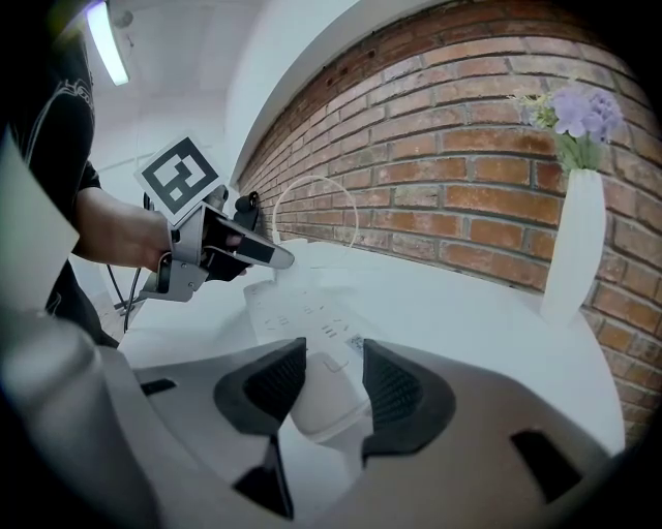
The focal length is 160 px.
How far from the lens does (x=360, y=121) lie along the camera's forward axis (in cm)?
35.8

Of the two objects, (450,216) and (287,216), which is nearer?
(450,216)

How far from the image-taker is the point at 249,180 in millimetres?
1424

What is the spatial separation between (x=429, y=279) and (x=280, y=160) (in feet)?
3.164

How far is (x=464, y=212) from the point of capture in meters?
0.248

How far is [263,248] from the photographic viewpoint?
16.7 centimetres

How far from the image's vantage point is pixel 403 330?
0.173 m

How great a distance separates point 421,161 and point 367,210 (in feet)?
0.644

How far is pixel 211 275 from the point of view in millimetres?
187

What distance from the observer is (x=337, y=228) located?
56.9cm

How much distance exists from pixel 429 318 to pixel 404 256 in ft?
0.759

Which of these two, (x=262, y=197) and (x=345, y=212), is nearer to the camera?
(x=345, y=212)

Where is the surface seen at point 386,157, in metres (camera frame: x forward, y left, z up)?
(0.344, -0.139, 0.280)

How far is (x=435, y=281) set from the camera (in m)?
0.269

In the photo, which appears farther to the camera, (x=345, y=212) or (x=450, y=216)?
(x=345, y=212)

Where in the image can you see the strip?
(326, 398)

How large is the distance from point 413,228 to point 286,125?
86.7 cm

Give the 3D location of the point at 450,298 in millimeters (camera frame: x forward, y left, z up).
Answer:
(216, -191, -53)
